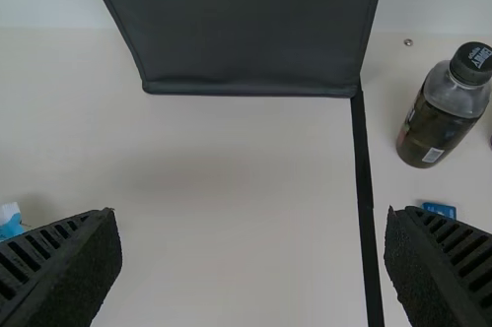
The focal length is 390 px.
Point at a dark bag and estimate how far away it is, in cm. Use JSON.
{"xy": [211, 26], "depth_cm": 44.0}
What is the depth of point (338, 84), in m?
0.53
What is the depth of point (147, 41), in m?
0.46
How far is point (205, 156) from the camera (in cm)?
50.1
